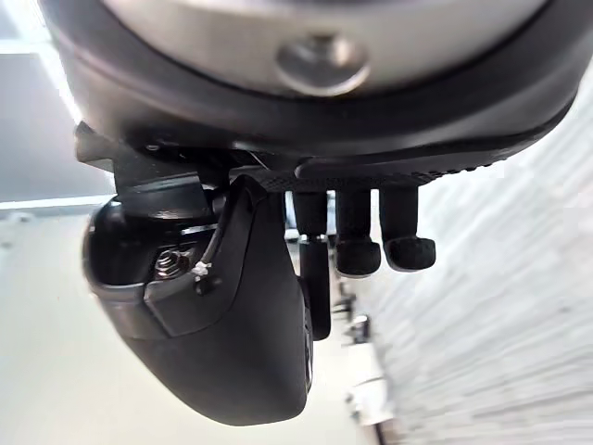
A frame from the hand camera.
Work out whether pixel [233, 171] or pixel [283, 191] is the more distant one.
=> Pixel [283, 191] is deeper.
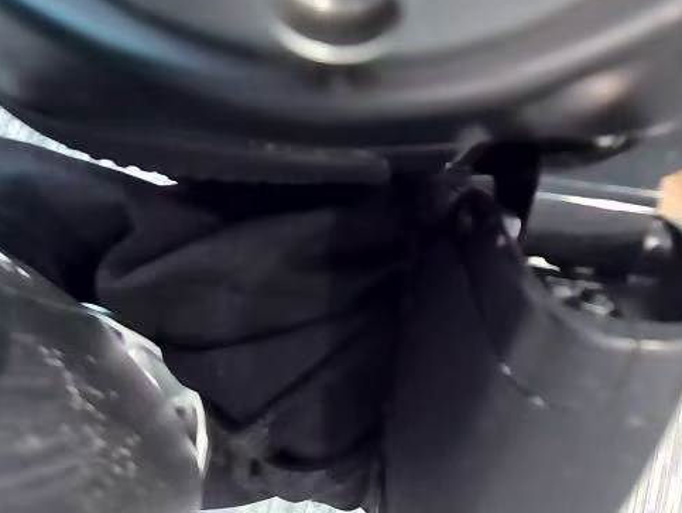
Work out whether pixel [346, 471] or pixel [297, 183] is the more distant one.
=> Pixel [346, 471] is deeper.
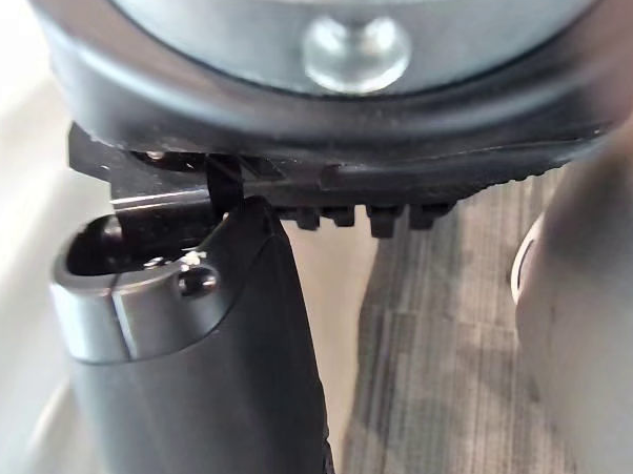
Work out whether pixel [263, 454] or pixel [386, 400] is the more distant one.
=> Pixel [386, 400] is deeper.
